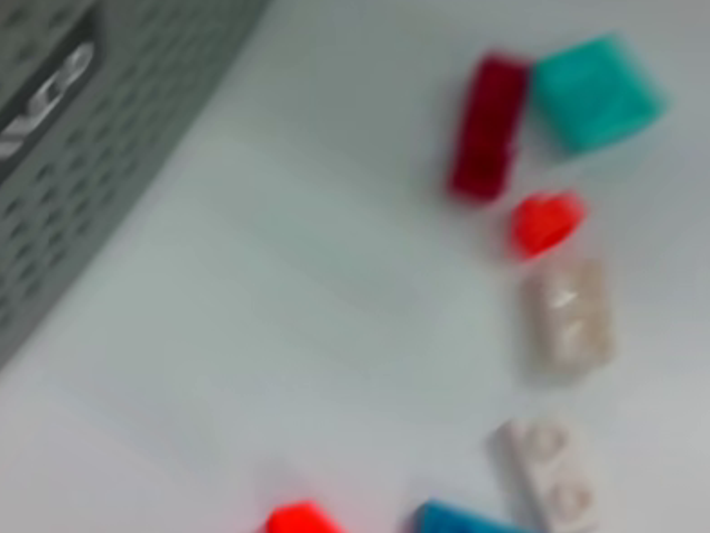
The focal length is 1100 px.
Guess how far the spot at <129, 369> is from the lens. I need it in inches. Approximately 11.4 in.
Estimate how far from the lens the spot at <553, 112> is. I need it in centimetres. Approximately 34.9 cm.
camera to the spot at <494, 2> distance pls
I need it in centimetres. Approximately 37.2 cm.
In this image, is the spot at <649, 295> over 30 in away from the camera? No.
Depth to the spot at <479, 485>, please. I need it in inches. Approximately 11.6 in.
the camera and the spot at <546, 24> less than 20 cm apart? No.
